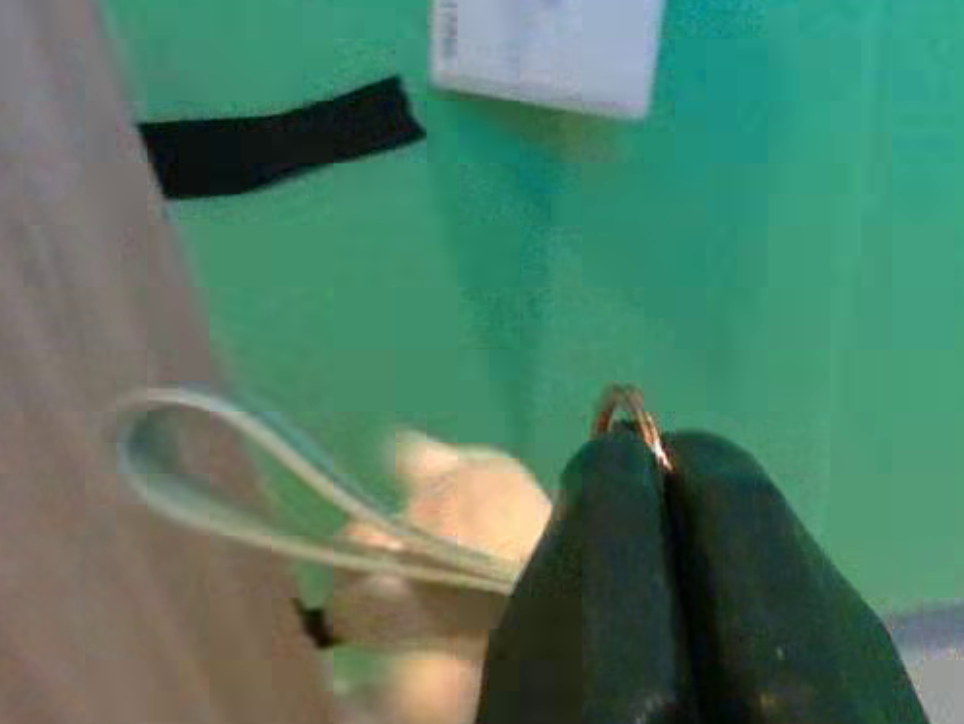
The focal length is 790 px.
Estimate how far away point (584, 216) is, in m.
0.19
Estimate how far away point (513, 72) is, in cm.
15.9
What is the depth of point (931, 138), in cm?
19.0
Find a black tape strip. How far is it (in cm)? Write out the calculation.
Position in the image: (208, 156)
Opposite edges: (154, 165), (412, 117)
Size in pixels = √((412 − 154)² + (165 − 117)²) = 262 px
Physical size ≈ 5.8 cm
Depth = focal length × physical size ÷ size in pixels = 790 × 5.8 ÷ 262 = 17.5 cm
